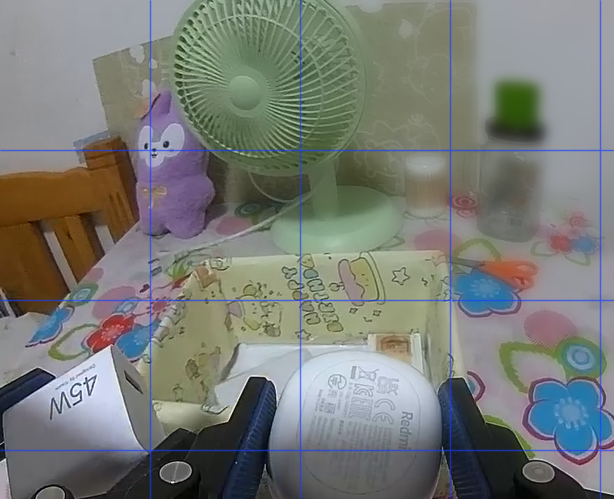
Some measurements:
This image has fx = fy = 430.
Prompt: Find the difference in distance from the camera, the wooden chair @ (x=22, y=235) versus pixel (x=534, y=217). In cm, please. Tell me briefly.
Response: Just about 35.1 centimeters.

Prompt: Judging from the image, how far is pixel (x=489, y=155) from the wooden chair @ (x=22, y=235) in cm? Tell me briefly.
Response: ~91.8 centimeters

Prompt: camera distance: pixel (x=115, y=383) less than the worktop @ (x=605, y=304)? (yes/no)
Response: Yes.

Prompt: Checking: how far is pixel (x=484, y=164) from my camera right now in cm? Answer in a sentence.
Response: I'd say 47.0 centimeters.

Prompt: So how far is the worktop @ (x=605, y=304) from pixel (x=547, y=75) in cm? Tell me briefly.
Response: 33.4 centimeters or so.

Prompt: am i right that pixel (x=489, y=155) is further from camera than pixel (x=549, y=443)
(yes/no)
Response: Yes.

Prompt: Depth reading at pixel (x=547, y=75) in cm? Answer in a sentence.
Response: It's about 50.0 centimeters away.

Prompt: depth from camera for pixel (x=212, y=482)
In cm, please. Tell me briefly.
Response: 7.5 centimeters or so.

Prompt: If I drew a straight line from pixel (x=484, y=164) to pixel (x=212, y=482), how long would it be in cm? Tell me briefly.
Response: roughly 47.7 centimeters

